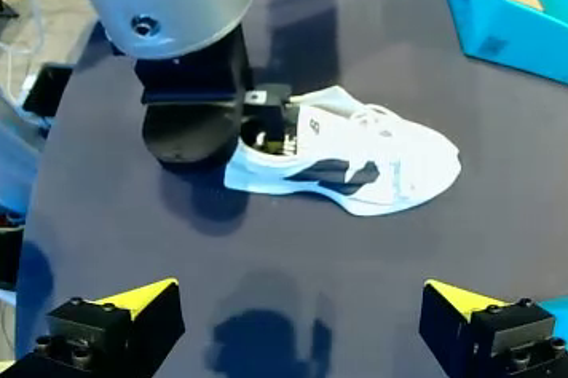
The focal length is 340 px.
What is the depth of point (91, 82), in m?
0.432
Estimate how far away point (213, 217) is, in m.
0.379
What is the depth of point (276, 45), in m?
0.478
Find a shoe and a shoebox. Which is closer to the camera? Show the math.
Shoe: pixel (361, 155), depth ≈ 33.8 cm
Shoebox: pixel (524, 15), depth ≈ 39.4 cm
Compare the depths: 33.8 < 39.4
Closer: shoe
